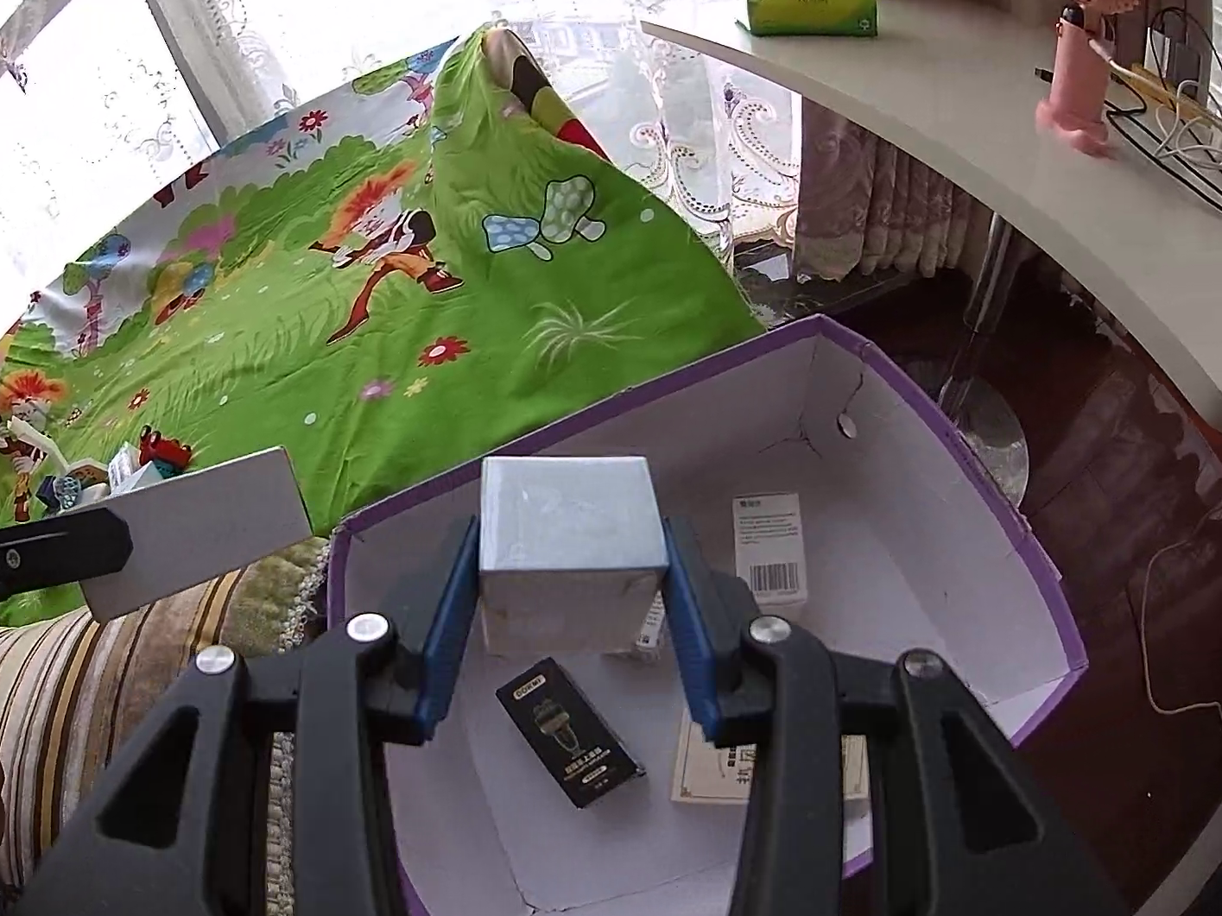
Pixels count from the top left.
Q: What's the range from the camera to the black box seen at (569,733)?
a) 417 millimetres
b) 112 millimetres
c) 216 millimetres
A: c) 216 millimetres
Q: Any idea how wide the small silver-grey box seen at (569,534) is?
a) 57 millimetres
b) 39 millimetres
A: b) 39 millimetres
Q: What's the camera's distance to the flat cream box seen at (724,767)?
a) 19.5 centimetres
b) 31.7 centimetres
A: a) 19.5 centimetres
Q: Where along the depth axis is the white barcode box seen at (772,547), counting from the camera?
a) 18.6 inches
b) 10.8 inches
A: b) 10.8 inches
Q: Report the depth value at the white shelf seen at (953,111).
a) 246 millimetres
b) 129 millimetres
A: a) 246 millimetres
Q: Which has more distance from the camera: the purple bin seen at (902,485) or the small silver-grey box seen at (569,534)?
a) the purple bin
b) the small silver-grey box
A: a) the purple bin
